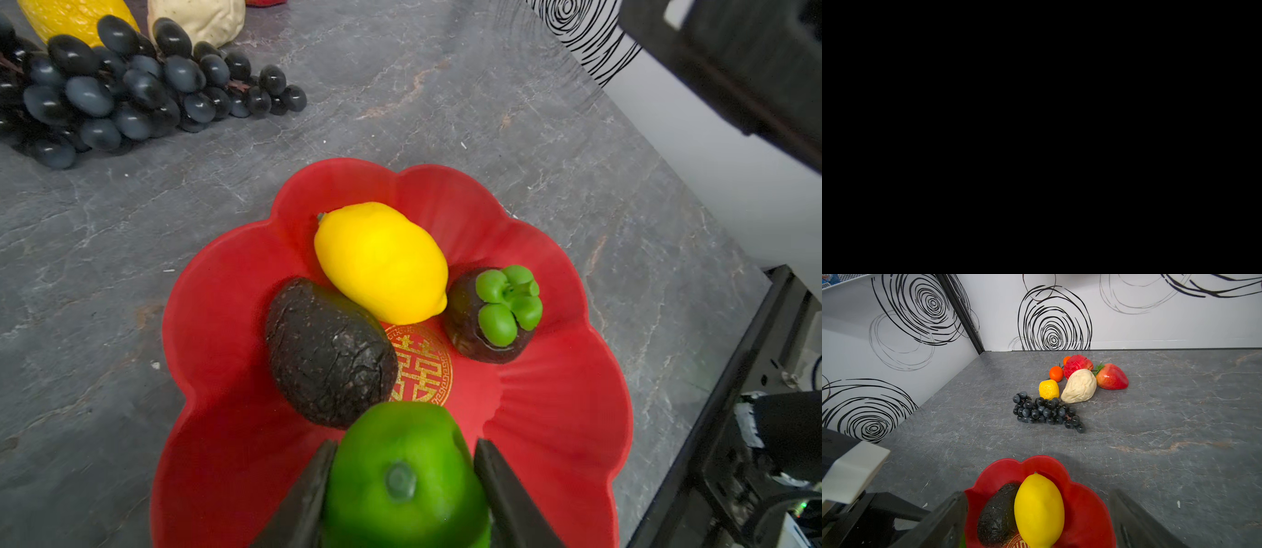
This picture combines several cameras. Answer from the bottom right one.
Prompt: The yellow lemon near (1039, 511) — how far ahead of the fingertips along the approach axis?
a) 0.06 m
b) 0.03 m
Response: a

